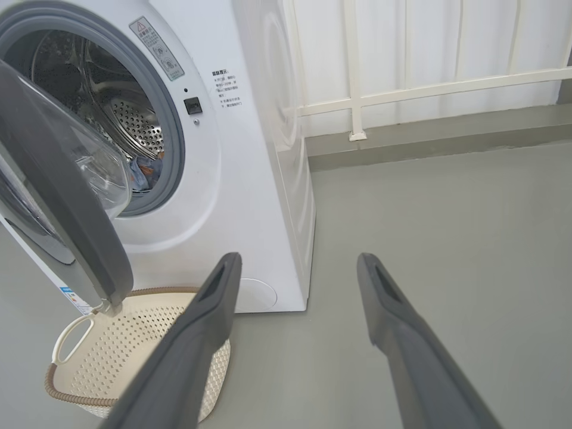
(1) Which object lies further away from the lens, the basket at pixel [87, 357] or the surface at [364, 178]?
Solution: the surface at [364, 178]
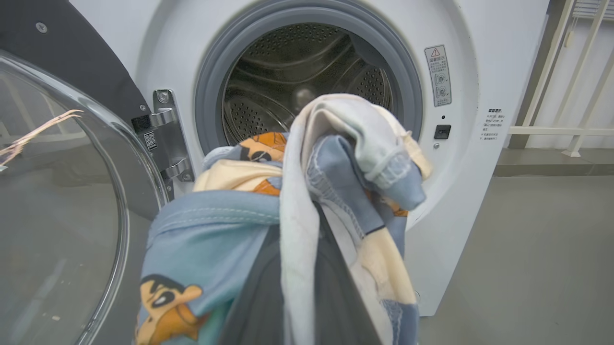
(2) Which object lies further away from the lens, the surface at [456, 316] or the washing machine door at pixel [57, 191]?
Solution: the surface at [456, 316]
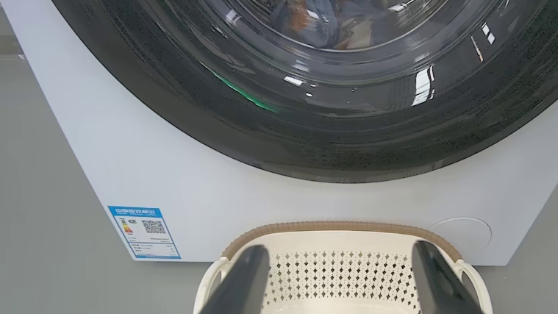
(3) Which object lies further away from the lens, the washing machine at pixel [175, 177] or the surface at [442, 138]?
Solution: the washing machine at pixel [175, 177]
